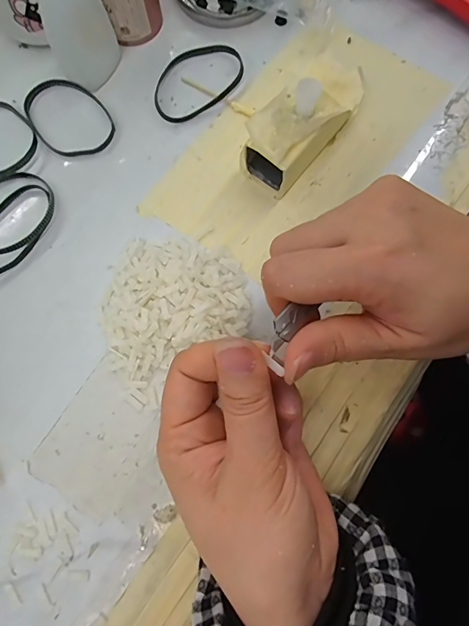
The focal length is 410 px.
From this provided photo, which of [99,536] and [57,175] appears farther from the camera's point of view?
[57,175]

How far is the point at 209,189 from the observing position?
0.268 meters

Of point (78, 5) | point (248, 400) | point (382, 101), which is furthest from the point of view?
point (382, 101)

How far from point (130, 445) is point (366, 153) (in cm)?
23.6

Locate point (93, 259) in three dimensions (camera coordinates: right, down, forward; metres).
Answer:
(-0.089, -0.034, 0.257)

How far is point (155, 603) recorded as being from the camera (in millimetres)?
205

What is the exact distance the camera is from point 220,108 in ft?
0.920

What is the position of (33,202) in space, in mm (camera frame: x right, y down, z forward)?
(-131, -72, 265)

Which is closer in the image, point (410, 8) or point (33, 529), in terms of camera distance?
point (33, 529)

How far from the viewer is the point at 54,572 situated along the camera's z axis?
0.214m

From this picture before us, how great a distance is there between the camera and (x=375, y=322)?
0.172 metres

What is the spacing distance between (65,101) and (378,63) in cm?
22.0

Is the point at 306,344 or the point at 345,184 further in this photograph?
the point at 345,184

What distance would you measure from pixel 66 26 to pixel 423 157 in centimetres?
24.0

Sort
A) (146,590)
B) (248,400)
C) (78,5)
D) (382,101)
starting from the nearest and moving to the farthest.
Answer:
(248,400), (146,590), (78,5), (382,101)

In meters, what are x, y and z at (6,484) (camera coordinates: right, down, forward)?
(-0.125, 0.094, 0.224)

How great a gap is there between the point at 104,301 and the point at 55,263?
0.143 ft

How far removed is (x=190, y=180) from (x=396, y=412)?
19.2cm

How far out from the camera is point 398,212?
164mm

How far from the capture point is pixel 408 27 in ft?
0.984

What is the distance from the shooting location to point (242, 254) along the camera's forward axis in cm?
25.6

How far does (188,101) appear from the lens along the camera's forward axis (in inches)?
11.16

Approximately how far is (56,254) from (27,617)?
200mm
